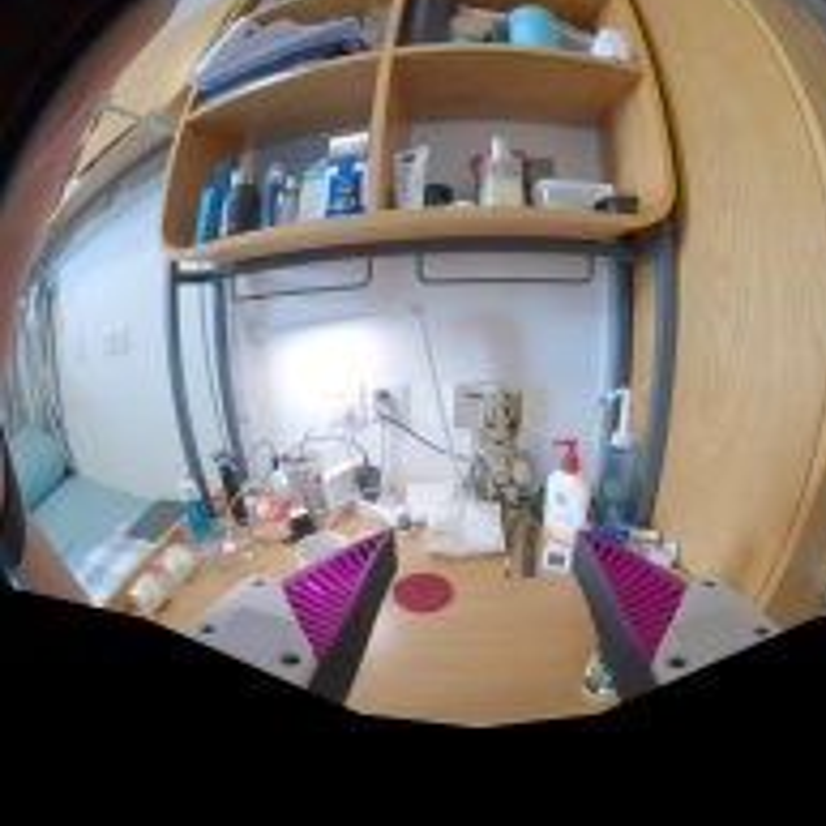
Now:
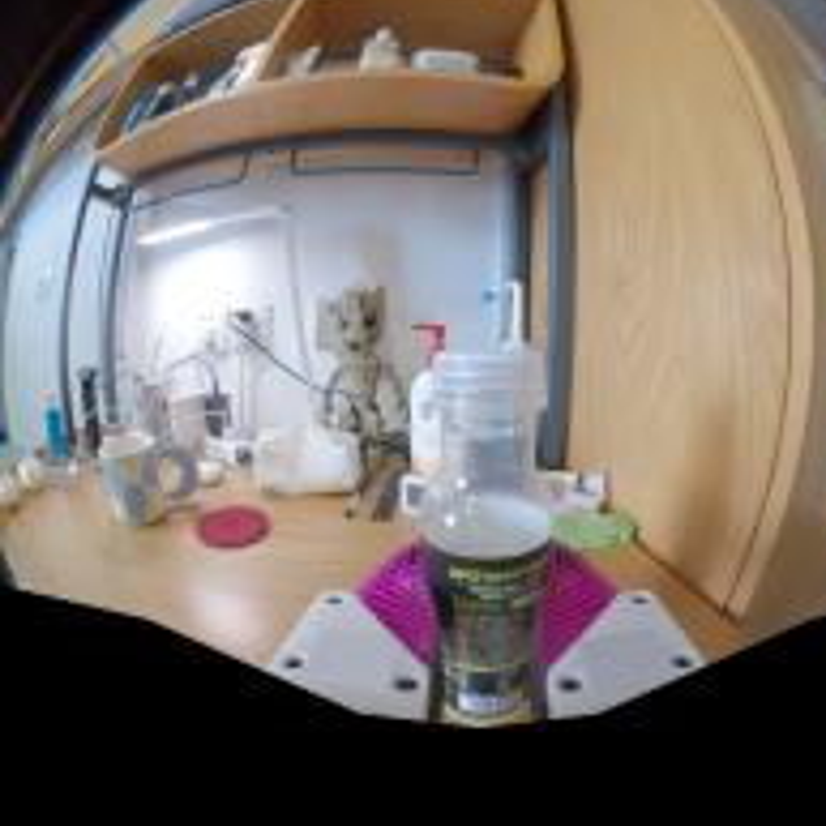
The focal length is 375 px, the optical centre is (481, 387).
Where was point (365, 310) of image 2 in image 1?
[510, 416]
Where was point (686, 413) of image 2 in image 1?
[733, 528]
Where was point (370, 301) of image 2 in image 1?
[512, 409]
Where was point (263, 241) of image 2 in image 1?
[390, 326]
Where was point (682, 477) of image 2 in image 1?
[724, 562]
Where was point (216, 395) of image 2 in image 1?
[368, 470]
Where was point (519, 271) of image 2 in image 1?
[623, 353]
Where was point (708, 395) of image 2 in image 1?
[746, 525]
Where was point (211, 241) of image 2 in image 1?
[334, 323]
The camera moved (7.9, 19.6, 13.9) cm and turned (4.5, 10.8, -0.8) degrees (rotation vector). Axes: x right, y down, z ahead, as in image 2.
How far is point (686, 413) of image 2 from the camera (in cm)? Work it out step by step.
Same point in image 1: (733, 528)
Lens distortion: too large to triangulate
Depth ≈ 27.6 cm
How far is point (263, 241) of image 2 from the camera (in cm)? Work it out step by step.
Same point in image 1: (390, 326)
Lens distortion: too large to triangulate
Depth ≈ 55.9 cm
